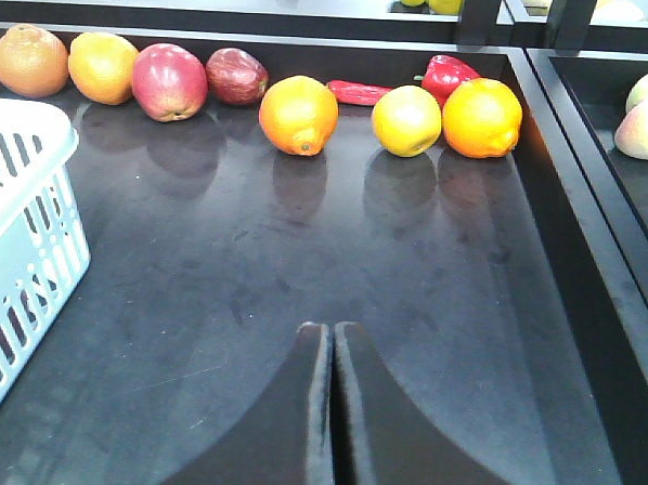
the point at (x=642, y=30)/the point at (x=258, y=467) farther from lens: The point at (x=642, y=30)
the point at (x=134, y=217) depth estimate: 0.576m
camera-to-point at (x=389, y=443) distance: 0.074m
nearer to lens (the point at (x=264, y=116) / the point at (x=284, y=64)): The point at (x=264, y=116)
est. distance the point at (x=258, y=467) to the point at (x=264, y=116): 0.595m
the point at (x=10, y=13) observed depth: 0.862m
